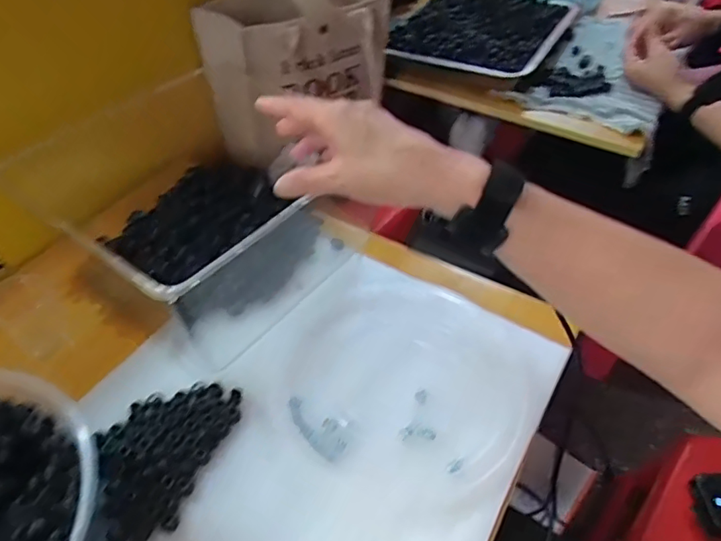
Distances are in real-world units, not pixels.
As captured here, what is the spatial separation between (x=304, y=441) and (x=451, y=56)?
64.2 centimetres

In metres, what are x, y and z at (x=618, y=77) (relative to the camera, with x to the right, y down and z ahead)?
(0.421, -0.315, 0.866)

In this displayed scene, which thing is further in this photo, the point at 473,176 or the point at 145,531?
the point at 145,531

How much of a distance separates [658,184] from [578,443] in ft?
1.674

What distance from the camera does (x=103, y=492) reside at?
1.473 feet

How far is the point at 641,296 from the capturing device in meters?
0.363

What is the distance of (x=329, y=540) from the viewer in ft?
1.387

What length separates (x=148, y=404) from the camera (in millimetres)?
504

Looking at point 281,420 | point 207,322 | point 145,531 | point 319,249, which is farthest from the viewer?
point 319,249

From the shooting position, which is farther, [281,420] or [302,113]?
[281,420]

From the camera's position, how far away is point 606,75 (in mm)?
872

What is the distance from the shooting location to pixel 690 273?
358 millimetres

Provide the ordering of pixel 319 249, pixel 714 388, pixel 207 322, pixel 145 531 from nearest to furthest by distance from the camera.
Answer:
pixel 714 388 → pixel 145 531 → pixel 207 322 → pixel 319 249

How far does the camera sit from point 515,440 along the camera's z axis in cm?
48.0

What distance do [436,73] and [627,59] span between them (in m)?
0.308

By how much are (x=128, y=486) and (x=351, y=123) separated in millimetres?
358

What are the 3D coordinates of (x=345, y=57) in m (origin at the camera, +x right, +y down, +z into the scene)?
(-0.022, -0.312, 0.784)

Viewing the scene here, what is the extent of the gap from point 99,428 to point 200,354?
11.3cm

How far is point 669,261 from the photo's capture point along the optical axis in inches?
14.25

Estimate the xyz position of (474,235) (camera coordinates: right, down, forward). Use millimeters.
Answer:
(82, -25, 379)

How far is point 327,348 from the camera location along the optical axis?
0.558 meters

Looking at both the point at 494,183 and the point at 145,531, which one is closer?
the point at 494,183

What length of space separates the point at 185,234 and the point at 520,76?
0.560 meters
